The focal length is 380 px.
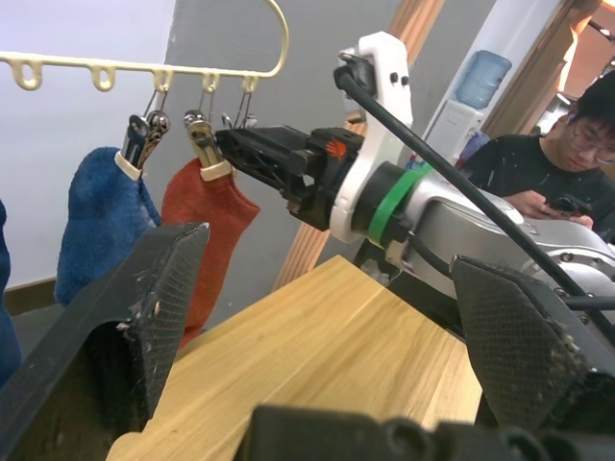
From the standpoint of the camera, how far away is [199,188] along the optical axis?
0.806 feet

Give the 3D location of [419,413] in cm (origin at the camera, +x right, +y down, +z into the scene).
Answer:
(12.4, 20.0, 40.7)

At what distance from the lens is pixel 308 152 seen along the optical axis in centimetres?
21.1

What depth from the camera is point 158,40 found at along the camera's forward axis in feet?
3.152

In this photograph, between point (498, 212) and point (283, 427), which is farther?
point (498, 212)

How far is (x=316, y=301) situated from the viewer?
528 mm

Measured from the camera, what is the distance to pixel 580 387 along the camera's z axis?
61 millimetres

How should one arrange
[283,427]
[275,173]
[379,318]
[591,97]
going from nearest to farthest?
[283,427], [275,173], [379,318], [591,97]

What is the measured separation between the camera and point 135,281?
67mm

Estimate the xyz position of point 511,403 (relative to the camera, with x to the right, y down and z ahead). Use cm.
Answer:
(4.2, 3.6, 7.6)

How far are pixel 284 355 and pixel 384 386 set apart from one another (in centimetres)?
11.9

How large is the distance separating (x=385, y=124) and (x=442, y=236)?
6.6 centimetres

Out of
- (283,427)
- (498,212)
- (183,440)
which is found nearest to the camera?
(283,427)

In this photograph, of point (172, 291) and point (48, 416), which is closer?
point (48, 416)

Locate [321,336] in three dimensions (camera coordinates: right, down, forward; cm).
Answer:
(2.0, 13.4, 47.1)

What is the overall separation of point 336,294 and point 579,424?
49.2 centimetres

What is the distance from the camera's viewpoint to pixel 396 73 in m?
0.194

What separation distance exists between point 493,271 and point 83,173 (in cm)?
23.6

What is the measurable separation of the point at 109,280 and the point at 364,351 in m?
0.435

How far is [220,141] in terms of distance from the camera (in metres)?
0.230

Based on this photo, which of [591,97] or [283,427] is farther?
[591,97]

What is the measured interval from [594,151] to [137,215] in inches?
39.47

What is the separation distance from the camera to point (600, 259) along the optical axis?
0.546 ft
